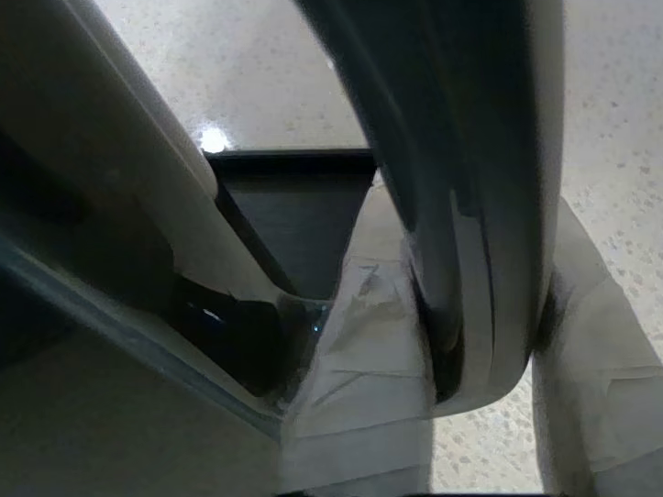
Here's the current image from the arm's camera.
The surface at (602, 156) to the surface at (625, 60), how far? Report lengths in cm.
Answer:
6 cm
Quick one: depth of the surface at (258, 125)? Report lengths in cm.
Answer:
31 cm
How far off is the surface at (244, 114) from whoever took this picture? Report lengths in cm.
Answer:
31 cm
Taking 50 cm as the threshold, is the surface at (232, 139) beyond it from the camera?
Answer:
No
